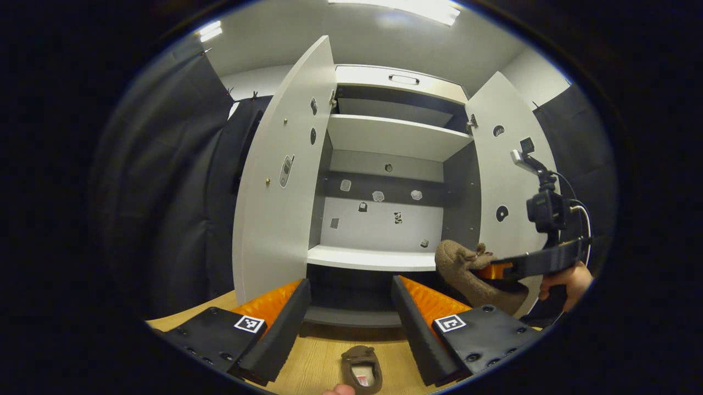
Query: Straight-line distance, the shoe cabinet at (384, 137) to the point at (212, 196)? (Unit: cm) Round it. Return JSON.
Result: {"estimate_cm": 100}
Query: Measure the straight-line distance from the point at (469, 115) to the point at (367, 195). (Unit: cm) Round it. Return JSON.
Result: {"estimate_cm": 56}
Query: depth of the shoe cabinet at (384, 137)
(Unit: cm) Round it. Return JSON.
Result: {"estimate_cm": 61}
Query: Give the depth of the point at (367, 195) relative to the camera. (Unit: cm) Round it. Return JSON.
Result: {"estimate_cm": 72}
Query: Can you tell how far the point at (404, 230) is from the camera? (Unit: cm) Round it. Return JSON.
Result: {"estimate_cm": 70}
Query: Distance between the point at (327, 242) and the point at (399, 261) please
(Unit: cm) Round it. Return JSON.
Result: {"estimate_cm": 35}
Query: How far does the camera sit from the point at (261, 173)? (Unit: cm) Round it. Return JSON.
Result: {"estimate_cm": 18}
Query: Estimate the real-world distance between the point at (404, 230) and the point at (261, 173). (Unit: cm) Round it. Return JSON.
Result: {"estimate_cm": 64}
